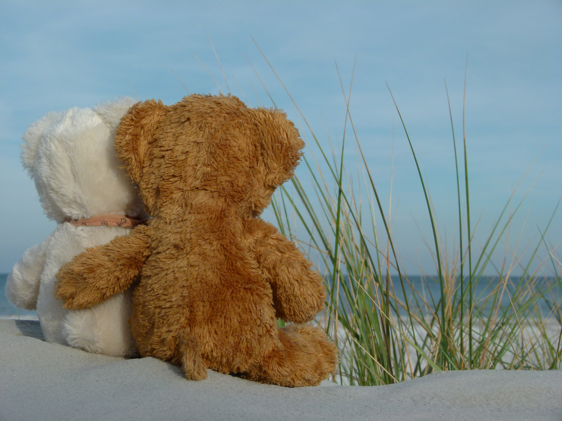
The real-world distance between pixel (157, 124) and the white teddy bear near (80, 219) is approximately 0.11 m.
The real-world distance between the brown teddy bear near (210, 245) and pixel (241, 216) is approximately 0.04 m.
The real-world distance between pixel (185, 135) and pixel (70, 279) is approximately 0.16 m.
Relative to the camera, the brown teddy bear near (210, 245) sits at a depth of 0.50 m.
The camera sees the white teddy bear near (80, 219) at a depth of 0.56 m.
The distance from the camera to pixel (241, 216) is 0.52 m.
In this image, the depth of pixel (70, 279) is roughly 0.52 m.
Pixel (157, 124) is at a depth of 0.54 m.
